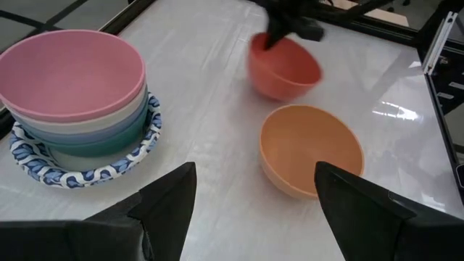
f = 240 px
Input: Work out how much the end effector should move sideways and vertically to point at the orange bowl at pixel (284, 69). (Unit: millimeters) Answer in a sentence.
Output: The gripper is lined up with the orange bowl at pixel (284, 69) once it moves 89 millimetres right and 16 millimetres up.
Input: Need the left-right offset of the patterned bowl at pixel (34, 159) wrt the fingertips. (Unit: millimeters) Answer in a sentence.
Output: The lateral offset of the patterned bowl at pixel (34, 159) from the gripper fingertips is 259 millimetres left.
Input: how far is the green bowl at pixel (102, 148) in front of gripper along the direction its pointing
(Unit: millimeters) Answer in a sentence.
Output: Projected onto the approach axis, the distance from the fingertips to the green bowl at pixel (102, 148) comes to 177 millimetres.
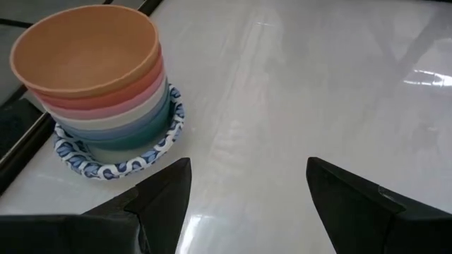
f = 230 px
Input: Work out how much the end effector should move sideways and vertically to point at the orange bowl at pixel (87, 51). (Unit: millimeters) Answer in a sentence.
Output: The gripper is lined up with the orange bowl at pixel (87, 51) once it moves 208 millimetres left and 50 millimetres up.
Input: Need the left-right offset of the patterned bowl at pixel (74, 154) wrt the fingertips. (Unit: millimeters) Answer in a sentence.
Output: The lateral offset of the patterned bowl at pixel (74, 154) from the gripper fingertips is 230 millimetres left.
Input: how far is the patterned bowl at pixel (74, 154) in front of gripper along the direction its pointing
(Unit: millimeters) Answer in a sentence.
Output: Projected onto the approach axis, the distance from the fingertips to the patterned bowl at pixel (74, 154) comes to 195 millimetres.
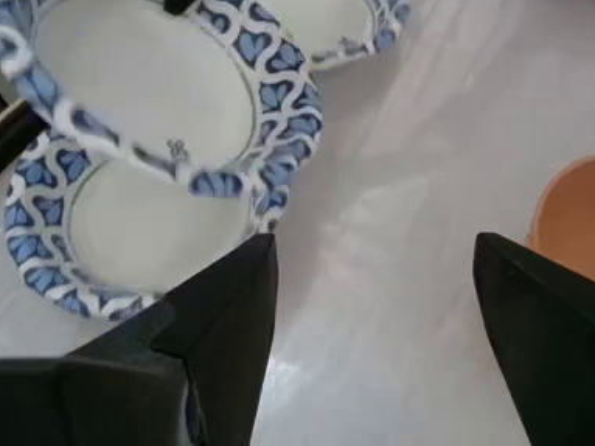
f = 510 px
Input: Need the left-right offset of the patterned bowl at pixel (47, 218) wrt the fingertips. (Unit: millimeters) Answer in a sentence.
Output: The lateral offset of the patterned bowl at pixel (47, 218) from the gripper fingertips is 209 millimetres left.
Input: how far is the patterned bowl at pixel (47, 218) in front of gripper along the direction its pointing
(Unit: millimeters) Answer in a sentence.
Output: Projected onto the approach axis, the distance from the fingertips to the patterned bowl at pixel (47, 218) comes to 223 millimetres.
